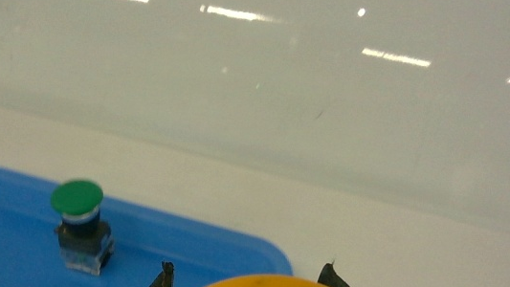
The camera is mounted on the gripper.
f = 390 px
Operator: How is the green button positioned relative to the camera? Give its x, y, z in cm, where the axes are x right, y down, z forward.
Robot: -9.7, -0.1, 27.8
